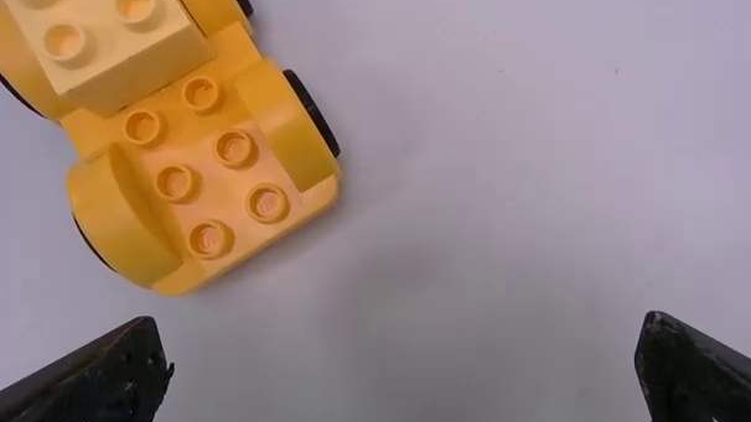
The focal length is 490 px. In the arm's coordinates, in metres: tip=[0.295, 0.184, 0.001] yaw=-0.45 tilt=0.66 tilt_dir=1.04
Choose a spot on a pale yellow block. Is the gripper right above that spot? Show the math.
Pale yellow block: at (107, 6)
Going straight down, the gripper lands at: (393, 321)
Gap right in the image ~ -0.065 m
Gap up in the image ~ 0.071 m
Image right, in the arm's axes = (cos(yaw), sin(yaw)) = (cos(-0.45), sin(-0.45)) = (0.900, -0.435)
Image up, in the arm's axes = (-sin(yaw), cos(yaw)) = (0.435, 0.900)
Move = gap right * image right + gap up * image up = -0.065 * (0.900, -0.435) + 0.071 * (0.435, 0.900) = (-0.028, 0.092) m
New position = tip + move = (0.295, 0.184) + (-0.028, 0.092) = (0.267, 0.276) m
Distance to move = sqrt((-0.028)**2 + 0.092**2) = 0.096 m
Lined up (within 0.02 m)? 0.096 >= 0.02, so no
